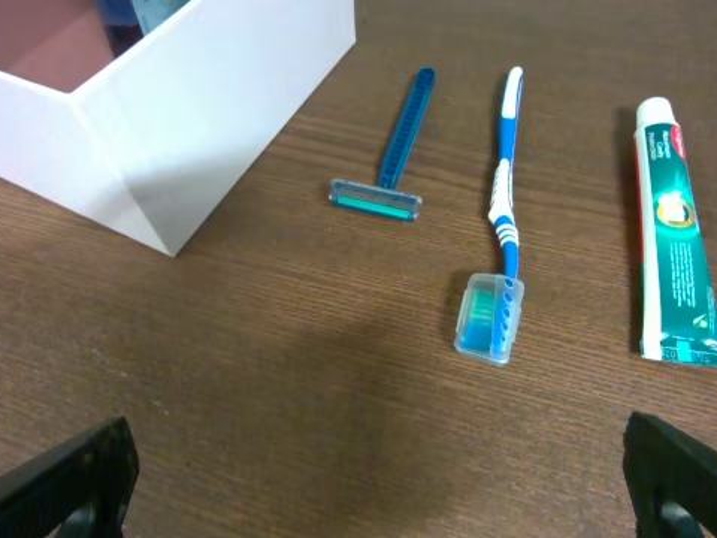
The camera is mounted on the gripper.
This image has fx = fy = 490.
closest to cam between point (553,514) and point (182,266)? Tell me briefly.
Point (553,514), it seems.

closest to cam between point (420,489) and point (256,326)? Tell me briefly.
Point (420,489), it seems.

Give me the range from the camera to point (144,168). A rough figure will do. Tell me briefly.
Maybe 19cm.

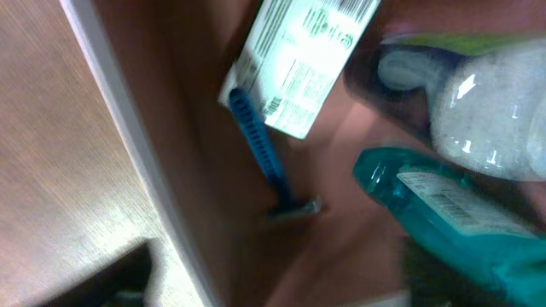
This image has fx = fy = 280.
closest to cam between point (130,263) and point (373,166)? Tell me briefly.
Point (130,263), it seems.

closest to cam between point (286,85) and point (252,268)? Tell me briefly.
Point (286,85), it seems.

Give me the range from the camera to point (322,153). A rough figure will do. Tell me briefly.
Maybe 20cm.

